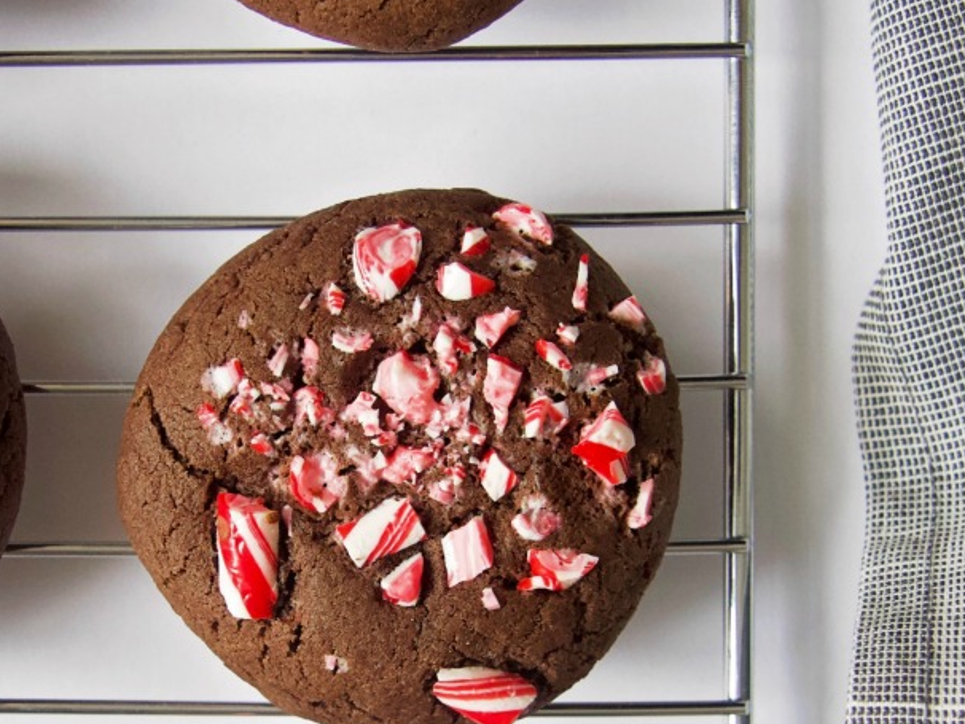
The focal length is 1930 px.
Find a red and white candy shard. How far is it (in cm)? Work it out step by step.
Pixel: (246, 556)
Edges: (241, 497), (255, 621)
Span in pixels = sqrt((255 - 241)**2 + (621 - 497)**2) = 125 px
True span ~ 1.6 cm
Distance from the camera = focal length * true span / span in pixels = 1930 * 1.6 / 125 = 24.7 cm
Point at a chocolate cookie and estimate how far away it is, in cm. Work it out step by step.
Pixel: (406, 462)
Edges: (147, 564), (663, 357)
Span in pixels = sqrt((663 - 147)**2 + (564 - 357)**2) = 556 px
True span ~ 7.0 cm
Distance from the camera = focal length * true span / span in pixels = 1930 * 7.0 / 556 = 24.3 cm
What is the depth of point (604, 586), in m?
0.245
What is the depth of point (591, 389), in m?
0.244
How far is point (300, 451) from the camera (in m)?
0.243
